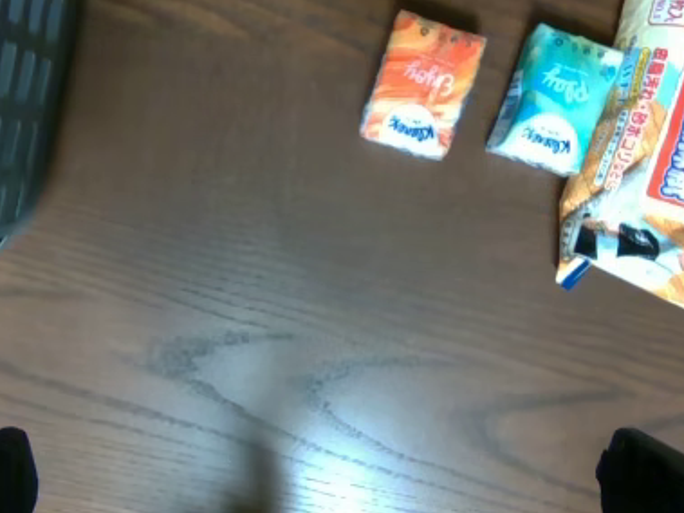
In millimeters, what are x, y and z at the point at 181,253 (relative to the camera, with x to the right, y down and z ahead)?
(-105, -2, 378)

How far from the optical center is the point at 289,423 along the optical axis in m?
0.393

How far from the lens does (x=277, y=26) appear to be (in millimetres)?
360

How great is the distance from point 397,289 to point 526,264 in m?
0.083

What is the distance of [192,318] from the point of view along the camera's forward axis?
38.3cm

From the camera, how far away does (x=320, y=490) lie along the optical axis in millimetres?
399

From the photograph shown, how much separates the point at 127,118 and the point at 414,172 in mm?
185

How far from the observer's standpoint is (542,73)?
334mm

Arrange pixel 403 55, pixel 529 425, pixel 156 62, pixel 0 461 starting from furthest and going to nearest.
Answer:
pixel 529 425, pixel 156 62, pixel 403 55, pixel 0 461

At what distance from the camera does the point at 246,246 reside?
1.238 ft

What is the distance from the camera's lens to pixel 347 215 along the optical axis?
0.375m

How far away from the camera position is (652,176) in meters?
0.334

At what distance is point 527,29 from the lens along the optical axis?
0.361 meters

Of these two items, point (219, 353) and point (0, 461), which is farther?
point (219, 353)

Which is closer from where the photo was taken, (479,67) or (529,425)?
(479,67)

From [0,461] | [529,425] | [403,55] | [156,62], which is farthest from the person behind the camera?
[529,425]

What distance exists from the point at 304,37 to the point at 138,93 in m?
0.110

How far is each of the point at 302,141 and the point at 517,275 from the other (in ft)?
0.528

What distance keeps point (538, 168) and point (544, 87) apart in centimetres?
5.7

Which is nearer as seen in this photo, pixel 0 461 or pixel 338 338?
pixel 0 461

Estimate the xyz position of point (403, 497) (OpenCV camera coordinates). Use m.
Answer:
(0.041, 0.164, 0.400)

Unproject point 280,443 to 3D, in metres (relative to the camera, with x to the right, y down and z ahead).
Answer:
(-0.042, 0.126, 0.394)

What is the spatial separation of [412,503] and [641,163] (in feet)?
0.847
